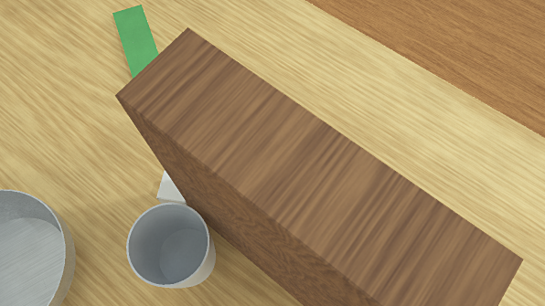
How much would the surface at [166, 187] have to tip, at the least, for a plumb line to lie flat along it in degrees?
90°

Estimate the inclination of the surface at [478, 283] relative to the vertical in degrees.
90°

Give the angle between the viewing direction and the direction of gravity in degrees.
22°

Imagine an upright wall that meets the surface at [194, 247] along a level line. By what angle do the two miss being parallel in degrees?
90°

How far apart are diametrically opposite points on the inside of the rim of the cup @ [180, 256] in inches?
2 inches

